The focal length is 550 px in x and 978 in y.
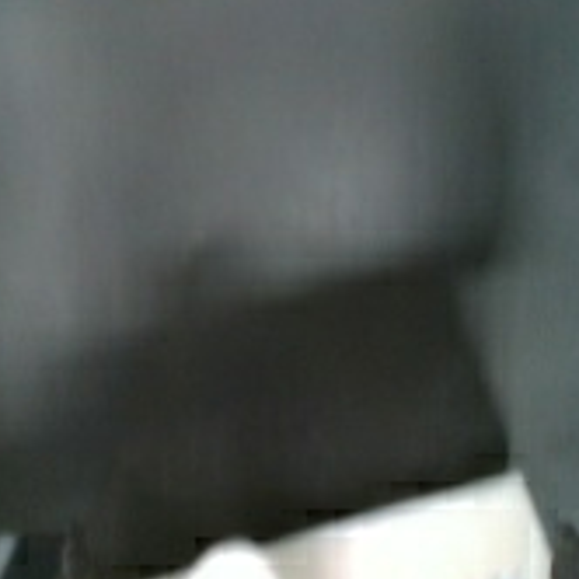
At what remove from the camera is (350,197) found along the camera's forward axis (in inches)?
3.52

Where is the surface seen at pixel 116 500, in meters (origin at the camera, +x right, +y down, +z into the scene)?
(-0.033, 0.023, 0.105)

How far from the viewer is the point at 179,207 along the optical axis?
8.7 centimetres

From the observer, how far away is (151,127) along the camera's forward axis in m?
0.082

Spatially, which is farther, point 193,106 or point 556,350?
point 556,350

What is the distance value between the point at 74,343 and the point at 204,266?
0.91 inches

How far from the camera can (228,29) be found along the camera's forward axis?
78mm

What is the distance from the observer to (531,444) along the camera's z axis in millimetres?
113

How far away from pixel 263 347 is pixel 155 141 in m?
0.028

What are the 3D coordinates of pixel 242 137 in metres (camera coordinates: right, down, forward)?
(-0.007, -0.013, 0.084)

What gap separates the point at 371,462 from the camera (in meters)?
0.109

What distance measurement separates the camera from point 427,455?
0.110 metres

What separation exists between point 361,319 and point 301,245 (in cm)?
1.4

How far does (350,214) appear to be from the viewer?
0.297ft

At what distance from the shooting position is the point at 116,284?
9.0 cm

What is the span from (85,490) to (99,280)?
2.7 centimetres

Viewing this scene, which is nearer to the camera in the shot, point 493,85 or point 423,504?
point 493,85

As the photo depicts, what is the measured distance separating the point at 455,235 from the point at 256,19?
0.132ft

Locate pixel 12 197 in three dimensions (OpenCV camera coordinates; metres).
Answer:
(-0.042, -0.008, 0.083)

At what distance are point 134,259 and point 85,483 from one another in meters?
0.030
